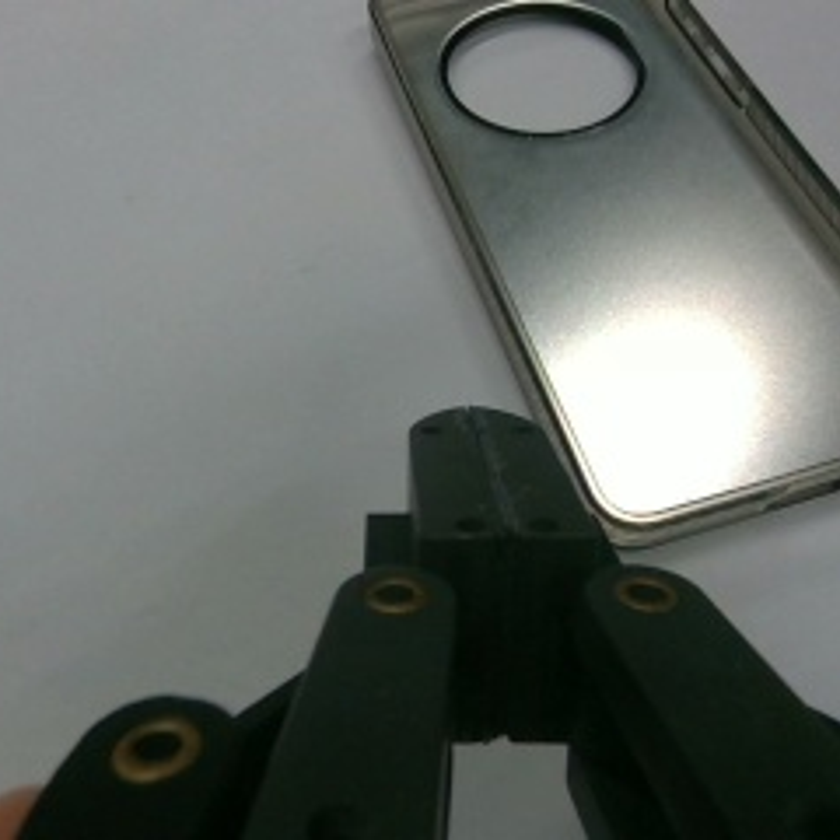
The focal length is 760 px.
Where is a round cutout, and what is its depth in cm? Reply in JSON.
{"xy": [540, 61], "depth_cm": 20.9}
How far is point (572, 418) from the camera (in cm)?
14.9
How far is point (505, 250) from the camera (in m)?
0.173
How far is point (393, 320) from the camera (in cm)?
16.4
